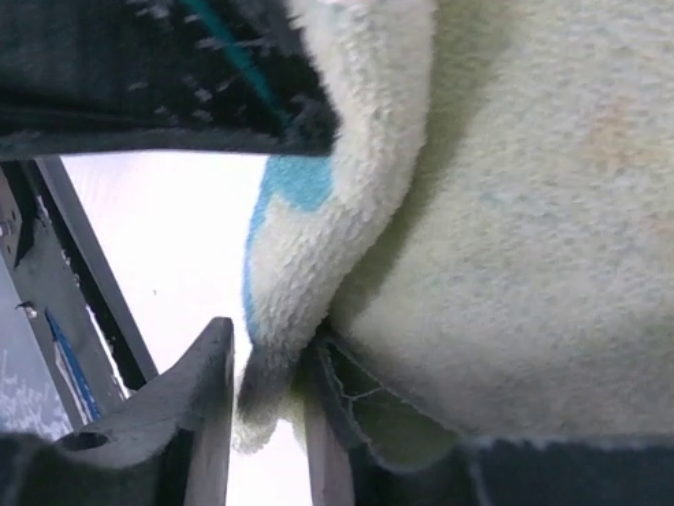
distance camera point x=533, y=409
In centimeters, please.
10.3 cm.
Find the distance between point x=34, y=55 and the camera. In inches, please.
3.1 in.
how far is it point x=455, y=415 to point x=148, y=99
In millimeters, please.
79 mm.
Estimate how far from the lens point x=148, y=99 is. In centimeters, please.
8.5 cm.
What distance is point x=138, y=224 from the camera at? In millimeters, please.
224 mm.
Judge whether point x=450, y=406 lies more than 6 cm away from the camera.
Yes.
